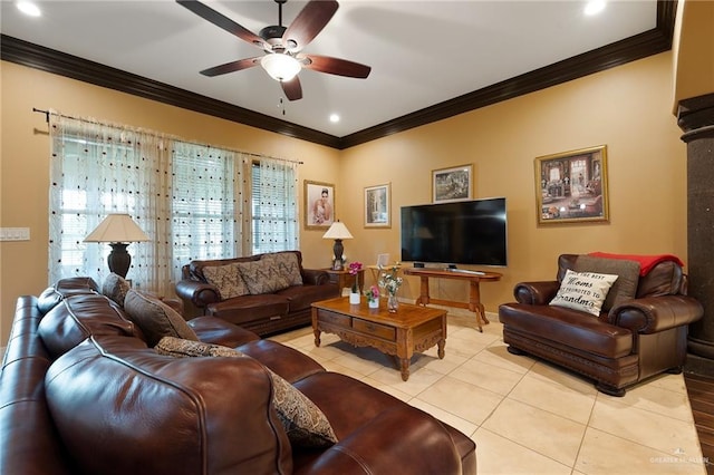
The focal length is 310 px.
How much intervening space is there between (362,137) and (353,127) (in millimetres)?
288

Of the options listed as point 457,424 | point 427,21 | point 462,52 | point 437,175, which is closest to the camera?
point 457,424

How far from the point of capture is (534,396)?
2.19m

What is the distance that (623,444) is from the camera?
5.55ft

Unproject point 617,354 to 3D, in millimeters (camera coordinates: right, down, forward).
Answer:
(1771, 792, 2115)

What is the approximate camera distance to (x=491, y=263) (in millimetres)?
3705

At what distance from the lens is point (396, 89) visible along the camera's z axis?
3.92 meters

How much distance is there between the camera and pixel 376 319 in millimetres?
2590

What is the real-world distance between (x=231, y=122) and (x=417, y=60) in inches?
105

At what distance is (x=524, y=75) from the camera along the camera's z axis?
362 centimetres

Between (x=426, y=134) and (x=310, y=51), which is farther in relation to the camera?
(x=426, y=134)

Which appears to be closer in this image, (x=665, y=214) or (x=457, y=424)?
(x=457, y=424)

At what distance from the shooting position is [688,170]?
2568 mm

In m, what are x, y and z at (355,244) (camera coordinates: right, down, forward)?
(-0.03, 0.13, 5.72)

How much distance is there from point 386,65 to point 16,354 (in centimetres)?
352

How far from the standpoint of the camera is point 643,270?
2592mm

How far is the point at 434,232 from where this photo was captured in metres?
4.22

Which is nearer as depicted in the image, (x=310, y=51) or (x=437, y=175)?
(x=310, y=51)

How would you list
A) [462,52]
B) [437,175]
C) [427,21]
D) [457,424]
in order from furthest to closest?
[437,175]
[462,52]
[427,21]
[457,424]

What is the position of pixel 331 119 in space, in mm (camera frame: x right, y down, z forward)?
(-393, -1841, 4867)

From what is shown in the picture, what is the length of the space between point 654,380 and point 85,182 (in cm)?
541

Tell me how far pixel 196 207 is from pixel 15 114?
176 cm

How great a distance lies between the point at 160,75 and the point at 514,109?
4.18 m
